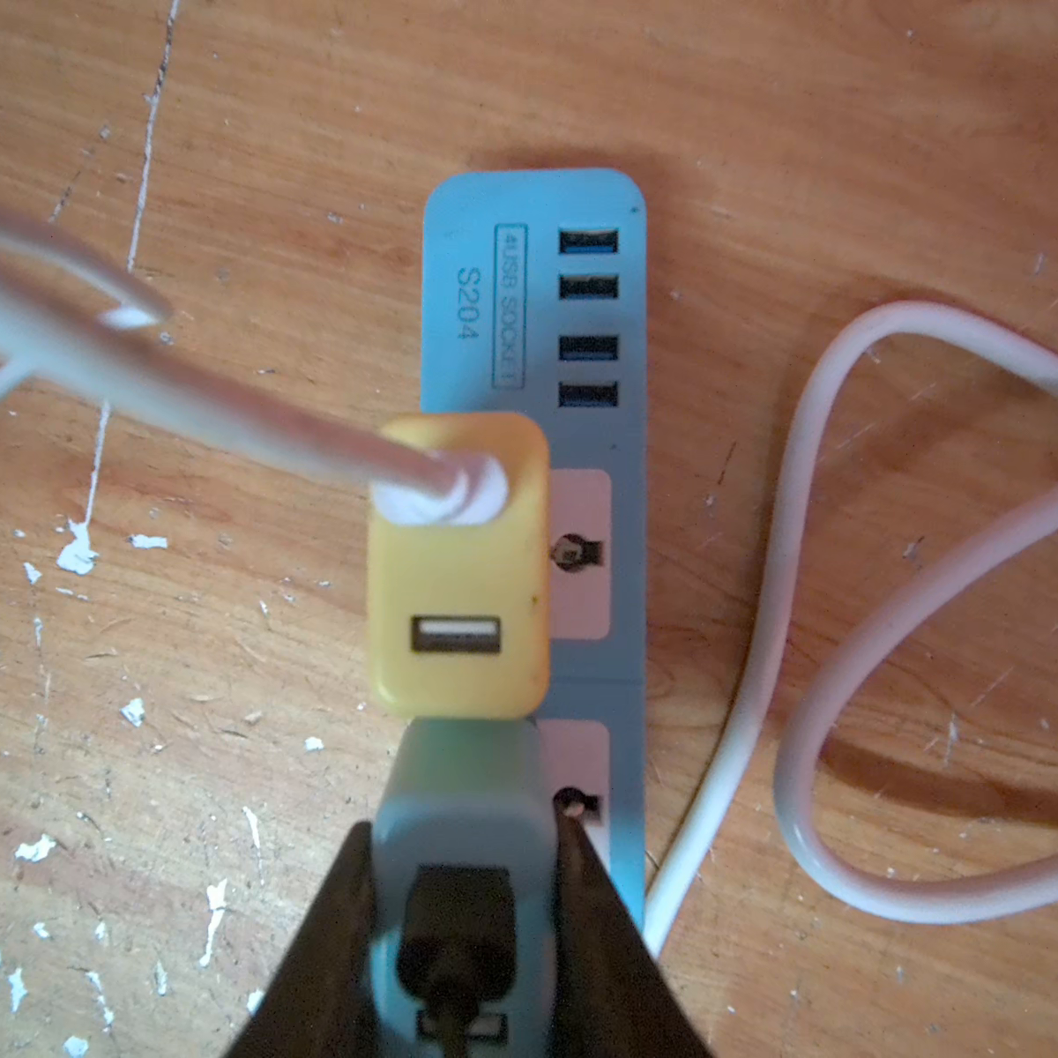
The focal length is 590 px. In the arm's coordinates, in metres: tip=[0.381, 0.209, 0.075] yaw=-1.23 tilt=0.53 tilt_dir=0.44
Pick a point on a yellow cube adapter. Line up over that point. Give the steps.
Yellow cube adapter: at (460, 596)
Where the gripper would land: (471, 853)
Error right in the picture ≈ -0.001 m
Error up in the picture ≈ 0.039 m
Picture right, in the arm's axes = (cos(yaw), sin(yaw)) = (cos(-1.23), sin(-1.23)) = (0.334, -0.942)
Picture up, in the arm's axes = (-sin(yaw), cos(yaw)) = (0.942, 0.334)
Move = error right × picture right + error up × picture up = -0.001 × (0.334, -0.942) + 0.039 × (0.942, 0.334) = (0.036, 0.014) m
New position = tip + move = (0.381, 0.209) + (0.036, 0.014) = (0.417, 0.223) m
Length of the move = √(0.036² + 0.014²) = 0.039 m
Lined up before moving (within 0.02 m)? 0.039 ≥ 0.02, so no
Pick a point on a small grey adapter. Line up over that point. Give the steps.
Small grey adapter: at (465, 805)
Where the gripper would land: (471, 853)
Error right in the picture ≈ 0.000 m
Error up in the picture ≈ 0.013 m
Picture right, in the arm's axes = (cos(yaw), sin(yaw)) = (cos(-1.23), sin(-1.23)) = (0.334, -0.942)
Picture up, in the arm's axes = (-sin(yaw), cos(yaw)) = (0.942, 0.334)
Move = error right × picture right + error up × picture up = 0.000 × (0.334, -0.942) + 0.013 × (0.942, 0.334) = (0.012, 0.004) m
New position = tip + move = (0.381, 0.209) + (0.012, 0.004) = (0.393, 0.213) m
Length of the move = √(0.012² + 0.004²) = 0.013 m
Lined up before moving (within 0.02 m)? 0.013 < 0.02, so yes
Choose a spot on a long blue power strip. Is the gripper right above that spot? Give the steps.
Long blue power strip: at (465, 274)
Where the gripper would land: (471, 853)
Error right in the picture ≈ -0.004 m
Error up in the picture ≈ 0.103 m
Picture right, in the arm's axes = (cos(yaw), sin(yaw)) = (cos(-1.23), sin(-1.23)) = (0.334, -0.942)
Picture up, in the arm's axes = (-sin(yaw), cos(yaw)) = (0.942, 0.334)
Move = error right × picture right + error up × picture up = -0.004 × (0.334, -0.942) + 0.103 × (0.942, 0.334) = (0.096, 0.038) m
New position = tip + move = (0.381, 0.209) + (0.096, 0.038) = (0.477, 0.247) m
Length of the move = √(0.096² + 0.038²) = 0.103 m
Lined up (within 0.02 m)? 0.103 ≥ 0.02, so no
